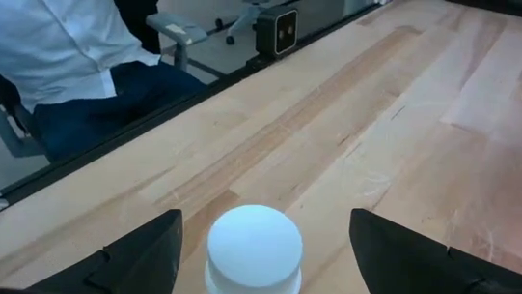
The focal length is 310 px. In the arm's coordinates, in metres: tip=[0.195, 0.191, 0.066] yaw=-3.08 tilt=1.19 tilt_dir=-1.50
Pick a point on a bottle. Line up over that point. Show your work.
Bottle: pixel (253, 272)
Spot straight below the gripper: (273, 239)
Offset right in the picture ≈ -0.008 m
Offset up in the picture ≈ -0.013 m
Picture right, in the arm's axes = (cos(yaw), sin(yaw)) = (cos(-3.08), sin(-3.08)) = (-0.998, -0.062)
Picture up, in the arm's axes = (-sin(yaw), cos(yaw)) = (0.062, -0.998)
Move = offset right * picture right + offset up * picture up = -0.008 * (-0.998, -0.062) + (-0.013) * (0.062, -0.998) = (0.007, 0.013) m
Goal = tip + move = (0.195, 0.191) + (0.007, 0.013) = (0.202, 0.204) m
Length of the move = sqrt(0.007^2 + 0.013^2) = 0.015 m
Already lined up (within 0.02 m)? 0.015 < 0.02, so yes
